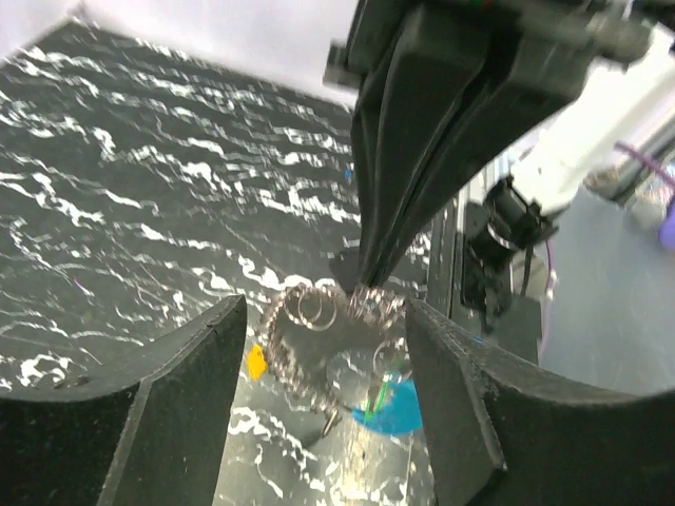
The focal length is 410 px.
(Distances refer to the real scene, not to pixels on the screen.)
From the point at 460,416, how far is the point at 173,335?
7.0cm

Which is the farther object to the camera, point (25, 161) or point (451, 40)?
point (25, 161)

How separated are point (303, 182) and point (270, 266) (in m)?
0.157

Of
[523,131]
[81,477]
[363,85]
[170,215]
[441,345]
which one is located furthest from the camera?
[170,215]

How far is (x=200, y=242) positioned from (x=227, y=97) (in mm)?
306

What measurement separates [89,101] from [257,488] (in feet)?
1.938

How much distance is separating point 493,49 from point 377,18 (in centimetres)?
3.3

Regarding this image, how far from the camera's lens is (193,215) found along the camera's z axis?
539 mm

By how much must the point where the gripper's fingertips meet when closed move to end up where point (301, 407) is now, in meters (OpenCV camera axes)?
(-0.028, 0.139, 0.279)

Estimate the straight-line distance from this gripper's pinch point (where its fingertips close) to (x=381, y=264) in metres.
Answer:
0.045

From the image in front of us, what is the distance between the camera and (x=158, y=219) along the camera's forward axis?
0.525 m

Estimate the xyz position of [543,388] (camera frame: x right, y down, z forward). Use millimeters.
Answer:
(36, 22, 69)

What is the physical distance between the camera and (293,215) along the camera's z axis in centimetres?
57.5

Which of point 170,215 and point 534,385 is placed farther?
point 170,215

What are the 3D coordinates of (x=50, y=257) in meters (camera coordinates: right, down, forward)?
(-0.318, 0.002, 0.465)

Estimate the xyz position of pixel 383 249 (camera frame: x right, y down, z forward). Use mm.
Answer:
(23, -3, 178)

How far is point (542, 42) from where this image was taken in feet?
0.341

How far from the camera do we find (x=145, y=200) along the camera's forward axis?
53.7 centimetres

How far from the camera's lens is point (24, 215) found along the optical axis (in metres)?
0.489

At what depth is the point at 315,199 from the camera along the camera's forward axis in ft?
1.971

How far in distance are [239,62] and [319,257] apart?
0.437m

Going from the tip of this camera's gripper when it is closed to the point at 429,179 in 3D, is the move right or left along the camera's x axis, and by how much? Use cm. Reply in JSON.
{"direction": "right", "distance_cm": 3.8}

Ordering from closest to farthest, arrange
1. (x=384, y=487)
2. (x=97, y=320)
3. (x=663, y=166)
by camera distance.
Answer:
(x=384, y=487) → (x=97, y=320) → (x=663, y=166)

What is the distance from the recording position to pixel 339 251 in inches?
21.87

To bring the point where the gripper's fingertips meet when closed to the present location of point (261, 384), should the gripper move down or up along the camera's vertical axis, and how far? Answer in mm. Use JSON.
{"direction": "down", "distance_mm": 116}

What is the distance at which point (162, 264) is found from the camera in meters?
0.490

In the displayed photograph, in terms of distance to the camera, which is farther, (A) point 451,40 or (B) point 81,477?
(A) point 451,40
